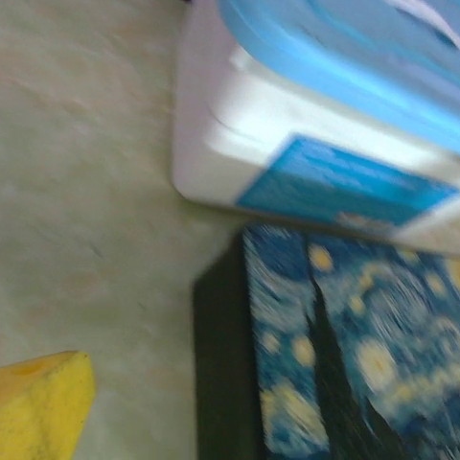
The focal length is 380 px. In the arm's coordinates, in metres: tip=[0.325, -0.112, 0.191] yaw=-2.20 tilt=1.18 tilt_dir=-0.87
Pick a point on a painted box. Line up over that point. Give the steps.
Painted box: pixel (380, 355)
Where the gripper would land: (125, 424)
Error right in the image ≈ 0.129 m
Error up in the image ≈ 0.041 m
Image right, in the arm's axes = (cos(yaw), sin(yaw)) = (cos(-2.20), sin(-2.20)) = (-0.589, -0.808)
Image up, in the arm's axes = (-sin(yaw), cos(yaw)) = (0.808, -0.589)
Move = error right × image right + error up × image up = 0.129 × (-0.589, -0.808) + 0.041 × (0.808, -0.589) = (-0.043, -0.128) m
New position = tip + move = (0.325, -0.112) + (-0.043, -0.128) = (0.282, -0.240) m
Length of the move = √((-0.043)² + (-0.128)²) = 0.135 m
Lined up to begin with (within 0.02 m)? 0.135 ≥ 0.02, so no
